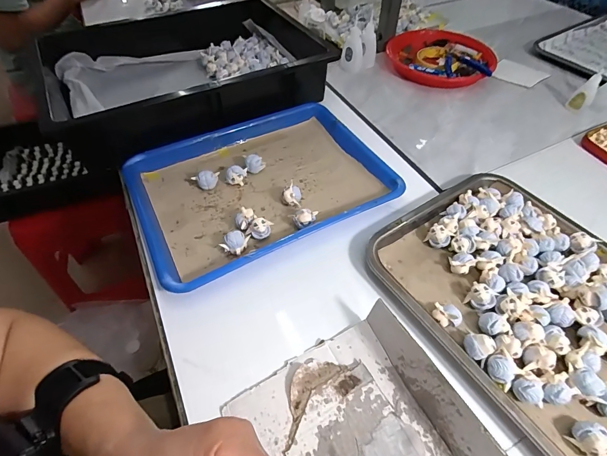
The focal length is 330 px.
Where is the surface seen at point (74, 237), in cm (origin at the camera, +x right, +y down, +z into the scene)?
(-69.8, 2.9, 101.8)

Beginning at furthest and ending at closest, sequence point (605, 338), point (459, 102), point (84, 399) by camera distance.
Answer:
point (459, 102) > point (605, 338) > point (84, 399)

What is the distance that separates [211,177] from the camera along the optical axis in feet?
1.556

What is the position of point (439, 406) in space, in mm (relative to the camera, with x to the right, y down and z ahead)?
(114, 150, 281)

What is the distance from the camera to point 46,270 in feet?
3.449

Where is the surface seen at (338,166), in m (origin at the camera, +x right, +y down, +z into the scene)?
(0.053, -0.094, 0.508)

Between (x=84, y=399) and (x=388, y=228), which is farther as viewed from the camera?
(x=388, y=228)

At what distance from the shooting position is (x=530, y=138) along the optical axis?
55.9cm

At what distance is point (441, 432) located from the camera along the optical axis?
284 millimetres

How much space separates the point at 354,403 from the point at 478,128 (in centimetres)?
48.3

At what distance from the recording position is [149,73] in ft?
2.540

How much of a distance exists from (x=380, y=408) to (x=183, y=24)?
0.859 m

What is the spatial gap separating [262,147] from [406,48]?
1.492ft

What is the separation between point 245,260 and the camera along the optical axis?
37.9 centimetres

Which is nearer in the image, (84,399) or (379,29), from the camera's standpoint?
(84,399)

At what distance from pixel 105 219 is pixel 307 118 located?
753 mm

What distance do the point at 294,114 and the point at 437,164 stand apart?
24.8 cm

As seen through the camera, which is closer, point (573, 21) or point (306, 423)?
point (306, 423)

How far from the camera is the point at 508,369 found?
30.2 centimetres

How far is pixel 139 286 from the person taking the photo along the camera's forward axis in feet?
3.725

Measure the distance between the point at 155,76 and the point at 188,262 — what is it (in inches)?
22.50

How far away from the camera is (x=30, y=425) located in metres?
0.239

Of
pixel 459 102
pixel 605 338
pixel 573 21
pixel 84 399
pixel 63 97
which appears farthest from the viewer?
pixel 573 21
